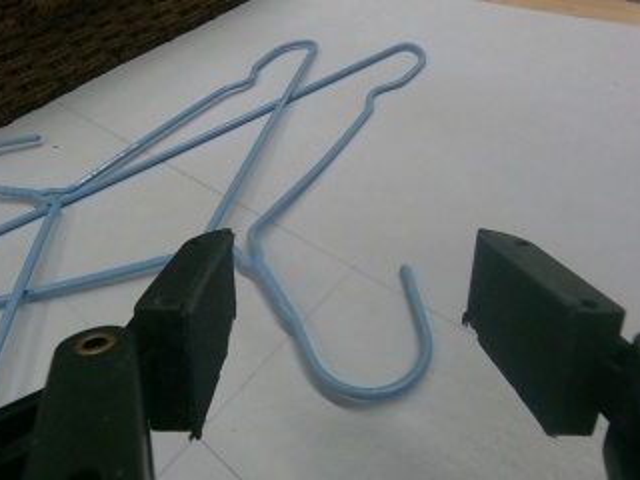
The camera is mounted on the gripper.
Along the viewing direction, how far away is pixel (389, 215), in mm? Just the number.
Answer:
215
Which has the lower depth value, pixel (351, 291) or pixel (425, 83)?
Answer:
pixel (351, 291)
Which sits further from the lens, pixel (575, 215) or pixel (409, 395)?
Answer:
pixel (575, 215)
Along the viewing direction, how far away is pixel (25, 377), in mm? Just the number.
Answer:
173
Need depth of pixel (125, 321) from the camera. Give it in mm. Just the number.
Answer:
187
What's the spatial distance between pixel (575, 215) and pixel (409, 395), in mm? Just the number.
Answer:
121
